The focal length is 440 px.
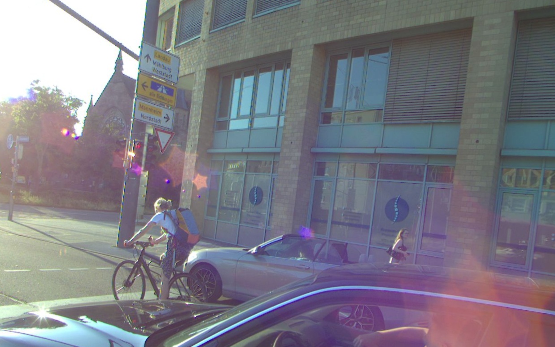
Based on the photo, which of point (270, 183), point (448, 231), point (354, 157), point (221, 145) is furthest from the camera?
point (221, 145)

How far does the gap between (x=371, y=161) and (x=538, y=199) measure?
434 cm

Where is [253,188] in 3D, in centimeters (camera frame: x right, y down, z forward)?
(-91, 56, 1673)

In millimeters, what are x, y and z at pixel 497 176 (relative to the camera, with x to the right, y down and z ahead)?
(5469, 102, 11765)

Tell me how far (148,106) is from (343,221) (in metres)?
6.95

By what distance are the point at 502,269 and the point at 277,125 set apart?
839cm

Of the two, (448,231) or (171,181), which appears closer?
(448,231)

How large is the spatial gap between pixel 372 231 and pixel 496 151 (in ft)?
12.9

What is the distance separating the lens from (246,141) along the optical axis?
17.3m

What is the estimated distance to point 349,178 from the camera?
14258 millimetres

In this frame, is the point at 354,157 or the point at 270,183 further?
the point at 270,183

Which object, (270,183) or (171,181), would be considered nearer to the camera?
(270,183)

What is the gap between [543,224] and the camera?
11.4m

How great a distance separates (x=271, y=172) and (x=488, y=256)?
33.9ft

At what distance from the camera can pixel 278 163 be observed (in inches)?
647

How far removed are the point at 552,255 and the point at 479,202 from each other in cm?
203

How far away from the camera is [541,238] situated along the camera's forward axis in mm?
11352

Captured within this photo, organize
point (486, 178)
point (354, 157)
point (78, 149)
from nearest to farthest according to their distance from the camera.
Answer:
point (486, 178), point (354, 157), point (78, 149)

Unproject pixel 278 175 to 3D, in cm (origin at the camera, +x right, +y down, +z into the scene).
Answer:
(2, 7, 1501)

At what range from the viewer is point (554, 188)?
1392cm

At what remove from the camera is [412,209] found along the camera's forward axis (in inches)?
514

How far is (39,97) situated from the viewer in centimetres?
4505

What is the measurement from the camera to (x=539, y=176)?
42.7 feet
